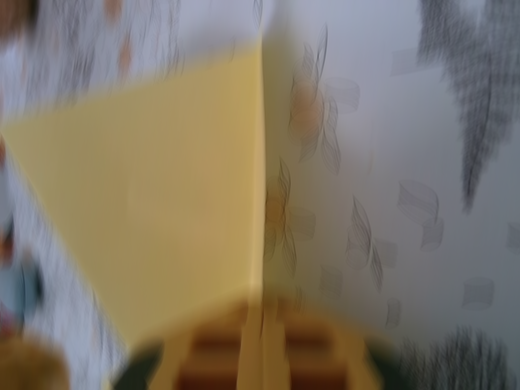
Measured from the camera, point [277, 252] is 11.2 centimeters away.
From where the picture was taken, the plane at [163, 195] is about 11.7 centimeters away.
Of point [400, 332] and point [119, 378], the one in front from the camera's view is point [119, 378].
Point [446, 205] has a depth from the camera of 7.4 centimeters.
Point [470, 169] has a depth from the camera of 7.0 centimeters.
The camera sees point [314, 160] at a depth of 9.8 centimeters.
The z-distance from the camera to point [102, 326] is 25.0 centimeters.
